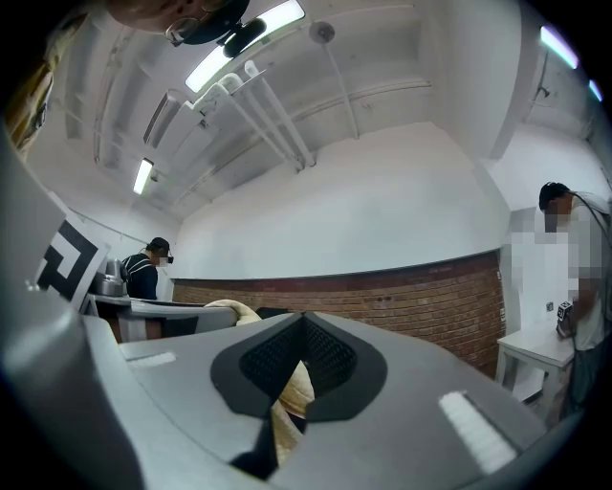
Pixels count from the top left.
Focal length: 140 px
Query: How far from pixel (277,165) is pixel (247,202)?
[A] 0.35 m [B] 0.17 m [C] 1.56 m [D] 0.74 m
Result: D
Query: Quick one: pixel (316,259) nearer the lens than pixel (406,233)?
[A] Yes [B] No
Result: B
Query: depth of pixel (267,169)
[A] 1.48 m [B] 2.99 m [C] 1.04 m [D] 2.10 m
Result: D
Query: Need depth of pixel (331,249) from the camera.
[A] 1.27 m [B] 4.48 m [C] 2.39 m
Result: A
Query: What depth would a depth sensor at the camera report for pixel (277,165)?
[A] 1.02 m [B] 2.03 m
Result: B
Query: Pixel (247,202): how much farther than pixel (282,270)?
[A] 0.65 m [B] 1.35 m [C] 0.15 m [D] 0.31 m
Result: A
